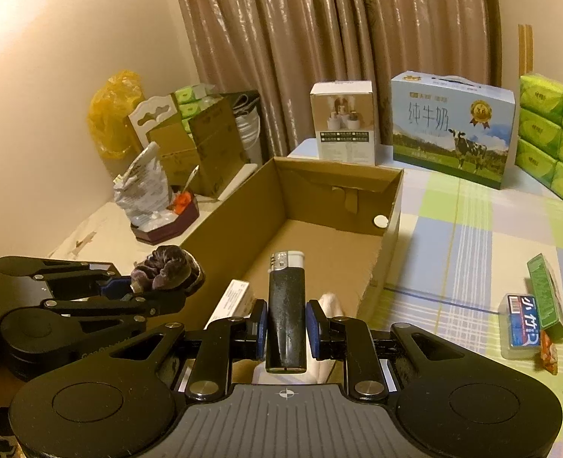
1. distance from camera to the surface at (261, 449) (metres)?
approx. 0.039 metres
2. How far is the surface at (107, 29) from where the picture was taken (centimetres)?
approx. 108.8 centimetres
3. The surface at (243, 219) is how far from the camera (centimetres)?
approx. 41.5 centimetres
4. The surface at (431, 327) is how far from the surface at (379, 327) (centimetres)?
approx. 7.0 centimetres
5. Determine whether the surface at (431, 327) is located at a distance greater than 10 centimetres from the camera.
yes
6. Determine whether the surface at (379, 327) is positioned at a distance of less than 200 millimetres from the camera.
no
